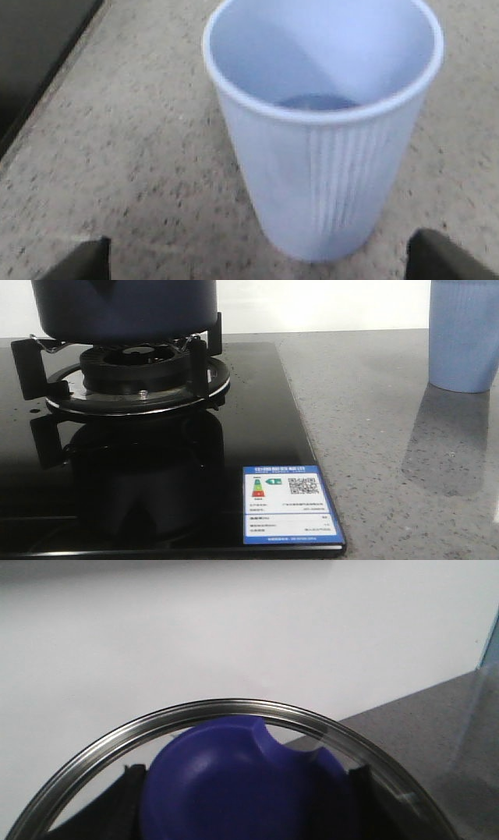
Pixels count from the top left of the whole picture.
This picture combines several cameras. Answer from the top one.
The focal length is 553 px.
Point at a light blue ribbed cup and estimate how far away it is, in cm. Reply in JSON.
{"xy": [324, 114], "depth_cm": 16.7}
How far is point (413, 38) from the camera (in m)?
0.203
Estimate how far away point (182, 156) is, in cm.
29.9
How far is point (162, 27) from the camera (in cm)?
38.3
